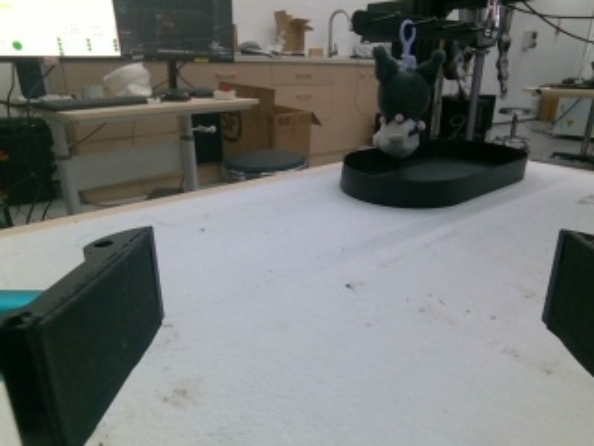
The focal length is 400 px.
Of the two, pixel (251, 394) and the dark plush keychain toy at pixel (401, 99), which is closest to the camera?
pixel (251, 394)

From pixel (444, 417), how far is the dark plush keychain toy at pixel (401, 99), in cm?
about 39.0 cm

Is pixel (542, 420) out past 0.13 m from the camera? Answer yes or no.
yes

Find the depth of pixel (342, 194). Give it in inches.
about 18.1 in

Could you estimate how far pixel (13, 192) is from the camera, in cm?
about 230.1 cm

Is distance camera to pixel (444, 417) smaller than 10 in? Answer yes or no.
yes

